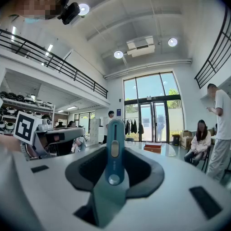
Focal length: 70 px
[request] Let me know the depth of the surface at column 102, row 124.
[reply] 4.3 m
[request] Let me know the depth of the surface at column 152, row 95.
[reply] 3.6 m
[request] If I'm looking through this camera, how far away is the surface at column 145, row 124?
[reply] 3.6 m
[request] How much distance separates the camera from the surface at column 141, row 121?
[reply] 3.8 m
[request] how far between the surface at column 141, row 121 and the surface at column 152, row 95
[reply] 1.6 m
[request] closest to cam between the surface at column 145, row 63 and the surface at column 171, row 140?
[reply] the surface at column 171, row 140
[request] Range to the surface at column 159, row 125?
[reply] 3.3 m
